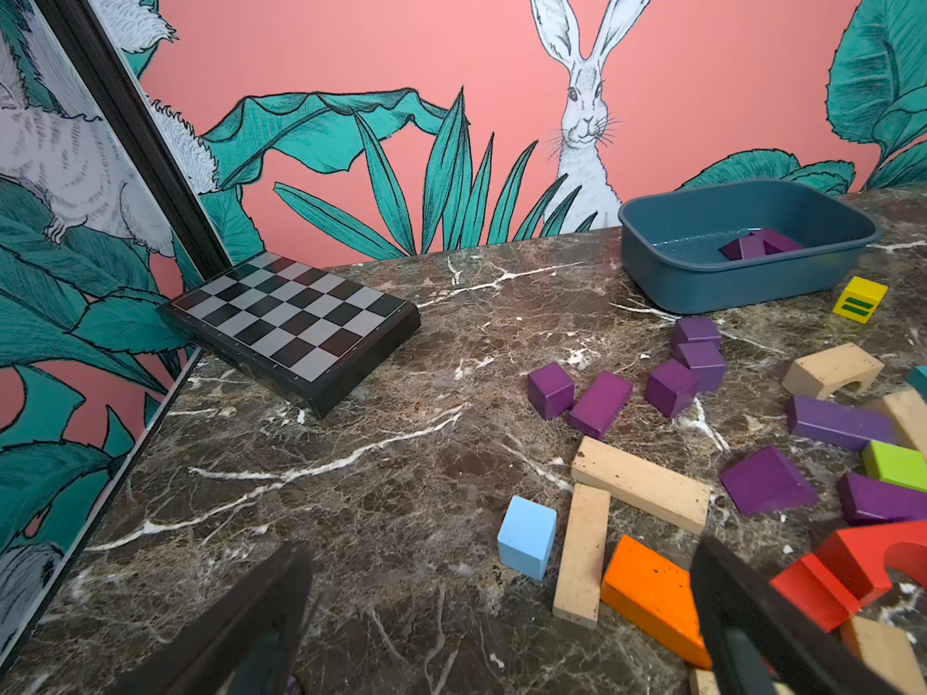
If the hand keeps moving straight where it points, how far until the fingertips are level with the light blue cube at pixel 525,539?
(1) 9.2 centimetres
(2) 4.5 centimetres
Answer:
(1)
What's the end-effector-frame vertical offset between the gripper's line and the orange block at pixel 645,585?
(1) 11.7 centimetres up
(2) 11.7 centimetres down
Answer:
(2)
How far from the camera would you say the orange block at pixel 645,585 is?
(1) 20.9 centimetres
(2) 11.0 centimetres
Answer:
(1)
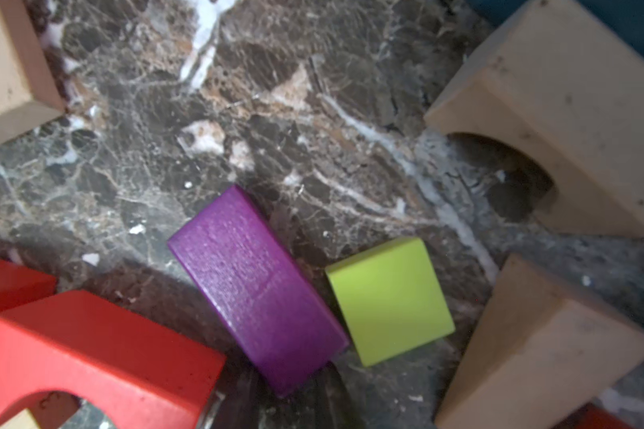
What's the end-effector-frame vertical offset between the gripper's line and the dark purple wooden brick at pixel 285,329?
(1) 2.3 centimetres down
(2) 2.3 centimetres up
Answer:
(2)
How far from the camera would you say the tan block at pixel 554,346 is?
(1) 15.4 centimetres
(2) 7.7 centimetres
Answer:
(2)
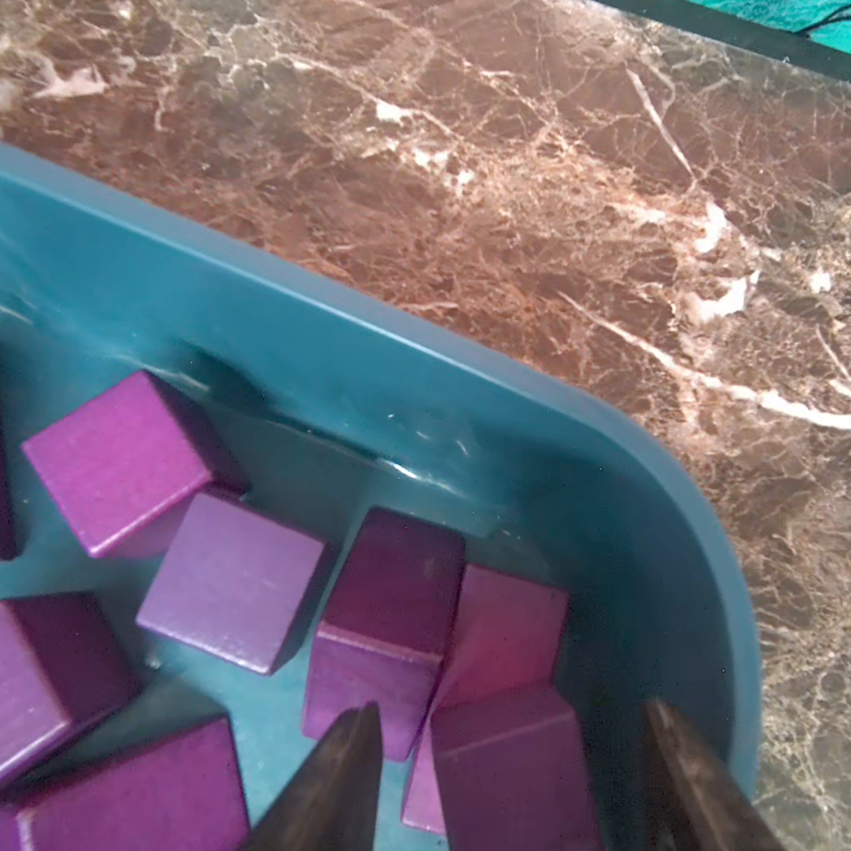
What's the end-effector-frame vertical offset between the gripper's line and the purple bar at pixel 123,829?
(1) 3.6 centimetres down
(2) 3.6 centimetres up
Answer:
(1)
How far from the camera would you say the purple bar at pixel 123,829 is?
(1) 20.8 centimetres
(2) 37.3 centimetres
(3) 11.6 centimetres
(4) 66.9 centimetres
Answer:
(3)
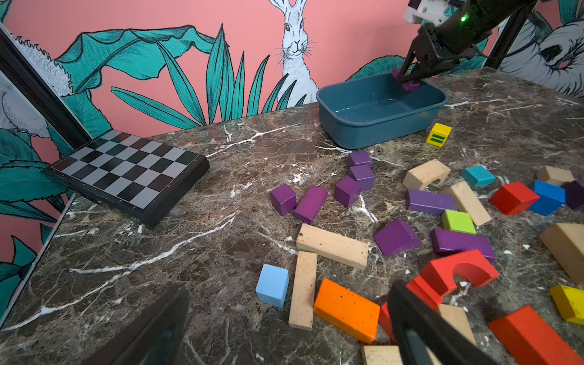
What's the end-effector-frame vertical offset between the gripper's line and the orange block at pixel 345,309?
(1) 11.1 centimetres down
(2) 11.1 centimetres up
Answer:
(1)
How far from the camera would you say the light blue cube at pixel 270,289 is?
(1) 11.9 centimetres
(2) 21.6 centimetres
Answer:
(2)
